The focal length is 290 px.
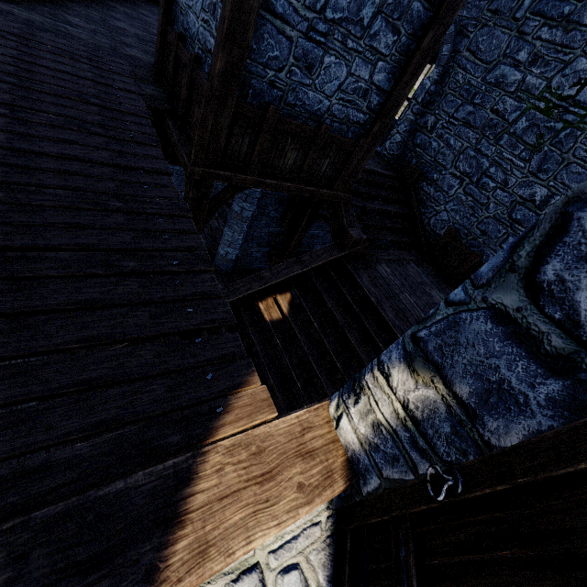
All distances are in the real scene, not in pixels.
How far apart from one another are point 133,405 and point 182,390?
0.94 ft

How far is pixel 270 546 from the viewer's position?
173 cm

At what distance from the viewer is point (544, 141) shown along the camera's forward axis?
620cm

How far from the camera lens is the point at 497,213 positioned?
6.97 metres

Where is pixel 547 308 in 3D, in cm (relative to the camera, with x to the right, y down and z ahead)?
(98, 6, 113)

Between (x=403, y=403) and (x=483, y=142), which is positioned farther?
(x=483, y=142)

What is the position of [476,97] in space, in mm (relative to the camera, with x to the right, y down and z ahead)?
(4461, -4775, 7156)

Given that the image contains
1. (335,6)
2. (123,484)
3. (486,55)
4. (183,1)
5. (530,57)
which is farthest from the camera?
(486,55)

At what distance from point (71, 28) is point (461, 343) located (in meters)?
8.80

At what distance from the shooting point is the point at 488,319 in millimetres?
1300

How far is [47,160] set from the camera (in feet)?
9.27

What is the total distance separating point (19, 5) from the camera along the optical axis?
5.57 m

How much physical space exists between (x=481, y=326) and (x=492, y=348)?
0.34ft

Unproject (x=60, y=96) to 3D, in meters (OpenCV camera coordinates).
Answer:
(-2.93, -2.48, 3.70)

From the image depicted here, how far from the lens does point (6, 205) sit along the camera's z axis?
7.54ft

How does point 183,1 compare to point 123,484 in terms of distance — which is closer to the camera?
point 123,484

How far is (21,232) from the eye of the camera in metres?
2.20

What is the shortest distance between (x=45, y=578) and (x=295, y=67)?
5.28 meters

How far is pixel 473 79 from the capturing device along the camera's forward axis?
7.18 metres

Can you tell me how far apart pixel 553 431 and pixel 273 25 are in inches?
186

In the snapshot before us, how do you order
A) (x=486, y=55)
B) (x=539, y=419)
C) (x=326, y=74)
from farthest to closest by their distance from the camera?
1. (x=486, y=55)
2. (x=326, y=74)
3. (x=539, y=419)

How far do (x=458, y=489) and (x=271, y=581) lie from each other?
3.88 ft

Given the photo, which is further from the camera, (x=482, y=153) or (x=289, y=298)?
(x=482, y=153)
